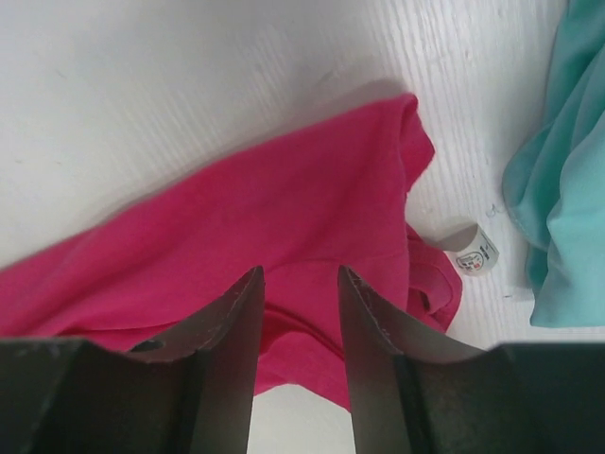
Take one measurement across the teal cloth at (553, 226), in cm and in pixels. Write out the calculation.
Real span ≈ 14.3 cm
Opposite edges: (553, 45), (553, 326)
Span in pixels = 326 − 45 = 281 px
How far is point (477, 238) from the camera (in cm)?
20.7
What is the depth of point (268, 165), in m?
0.173
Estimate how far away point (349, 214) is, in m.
0.167
